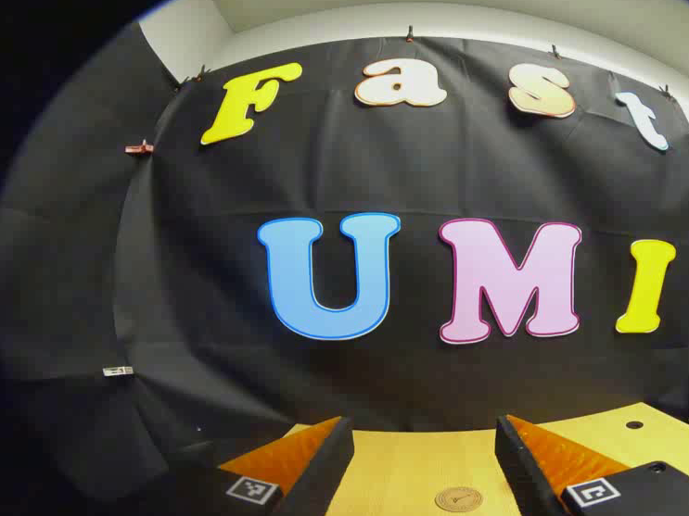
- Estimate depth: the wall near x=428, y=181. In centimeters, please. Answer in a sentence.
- In camera coordinates, the wall near x=428, y=181 has a depth of 63.2 centimeters.
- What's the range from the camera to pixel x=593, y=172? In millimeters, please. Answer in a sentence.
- The depth of pixel x=593, y=172 is 527 millimeters.
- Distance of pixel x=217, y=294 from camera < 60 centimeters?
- No
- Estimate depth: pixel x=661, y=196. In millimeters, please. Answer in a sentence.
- Along the camera's viewing axis, pixel x=661, y=196 is 458 millimeters out.
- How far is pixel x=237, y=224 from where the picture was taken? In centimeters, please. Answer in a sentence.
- Relative to the camera, pixel x=237, y=224 sits at a depth of 72.7 centimeters.
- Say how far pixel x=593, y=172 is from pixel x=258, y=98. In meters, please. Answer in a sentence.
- The distance from pixel x=593, y=172 to pixel x=258, y=98 is 0.965 meters.
